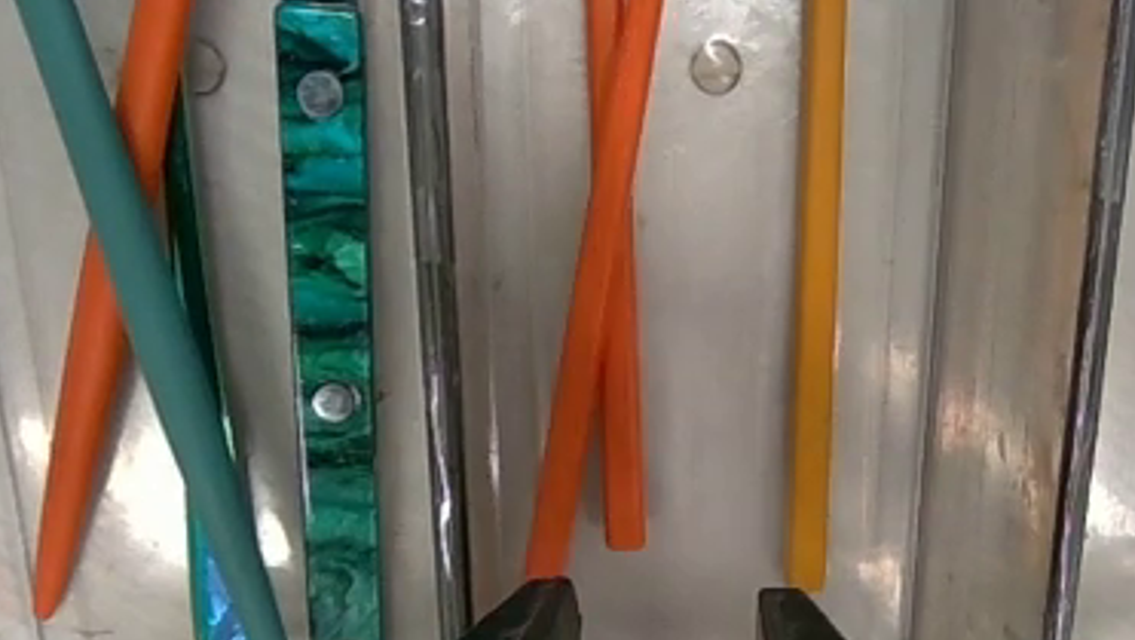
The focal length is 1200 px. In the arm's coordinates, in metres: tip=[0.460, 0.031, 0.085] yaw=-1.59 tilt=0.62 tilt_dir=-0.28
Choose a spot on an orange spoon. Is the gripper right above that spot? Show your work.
Orange spoon: at (622, 102)
Spot straight below the gripper: (620, 482)
Gap right in the image ≈ 0.001 m
Gap up in the image ≈ 0.061 m
Image right, in the arm's axes = (cos(yaw), sin(yaw)) = (cos(-1.59), sin(-1.59)) = (-0.019, -1.000)
Image up, in the arm's axes = (-sin(yaw), cos(yaw)) = (1.000, -0.019)
Move = gap right × image right + gap up × image up = 0.001 × (-0.019, -1.000) + 0.061 × (1.000, -0.019) = (0.061, -0.002) m
Goal = tip + move = (0.460, 0.031) + (0.061, -0.002) = (0.521, 0.029) m
Length of the move = √(0.061² + (-0.002)²) = 0.061 m
Lined up (within 0.02 m)? 0.061 ≥ 0.02, so no
